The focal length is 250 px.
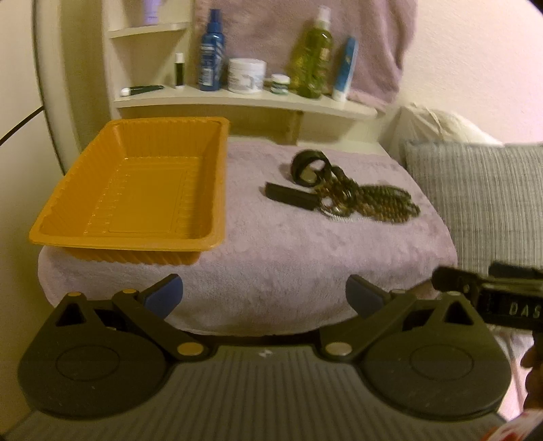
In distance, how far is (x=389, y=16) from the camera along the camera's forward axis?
1.085ft

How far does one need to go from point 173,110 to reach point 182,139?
0.112m

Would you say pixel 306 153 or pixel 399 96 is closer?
pixel 306 153

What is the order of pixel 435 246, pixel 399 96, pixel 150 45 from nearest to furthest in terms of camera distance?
pixel 435 246 < pixel 150 45 < pixel 399 96

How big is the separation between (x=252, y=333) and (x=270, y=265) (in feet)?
0.512

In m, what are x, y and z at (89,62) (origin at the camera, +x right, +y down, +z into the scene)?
(-0.374, -0.325, 0.363)

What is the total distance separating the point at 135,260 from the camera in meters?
0.242

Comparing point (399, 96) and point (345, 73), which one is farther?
point (399, 96)

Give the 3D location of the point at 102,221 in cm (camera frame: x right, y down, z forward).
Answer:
(-21.4, 0.7, 28.2)

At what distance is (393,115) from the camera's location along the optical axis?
1.750ft

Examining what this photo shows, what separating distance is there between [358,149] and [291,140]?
0.175 meters

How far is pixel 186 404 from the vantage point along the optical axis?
38 mm

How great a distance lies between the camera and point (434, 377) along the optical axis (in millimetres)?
40

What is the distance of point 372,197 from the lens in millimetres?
357

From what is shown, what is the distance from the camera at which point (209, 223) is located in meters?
0.230

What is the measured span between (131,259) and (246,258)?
0.126 metres

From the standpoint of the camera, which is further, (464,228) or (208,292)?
(464,228)

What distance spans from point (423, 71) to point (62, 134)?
868 mm

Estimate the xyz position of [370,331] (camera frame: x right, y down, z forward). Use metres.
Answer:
(0.032, 0.035, 0.065)

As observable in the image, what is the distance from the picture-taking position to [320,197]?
0.343 meters

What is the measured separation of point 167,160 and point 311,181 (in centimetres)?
23.7

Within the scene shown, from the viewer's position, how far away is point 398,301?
0.081 meters

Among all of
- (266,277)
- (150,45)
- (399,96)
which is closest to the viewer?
(266,277)
